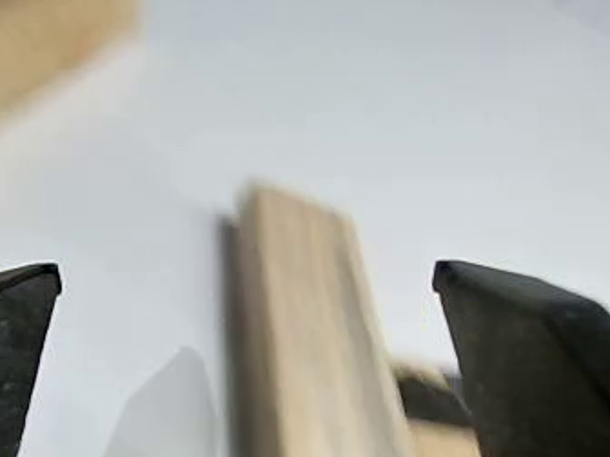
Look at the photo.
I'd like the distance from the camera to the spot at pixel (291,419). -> About 11.0 cm
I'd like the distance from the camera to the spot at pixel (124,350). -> About 12.2 cm
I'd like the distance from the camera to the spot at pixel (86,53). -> About 17.3 cm
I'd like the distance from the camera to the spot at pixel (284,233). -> About 14.1 cm
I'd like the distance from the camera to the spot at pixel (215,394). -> About 12.5 cm
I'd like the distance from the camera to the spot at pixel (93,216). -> About 14.0 cm
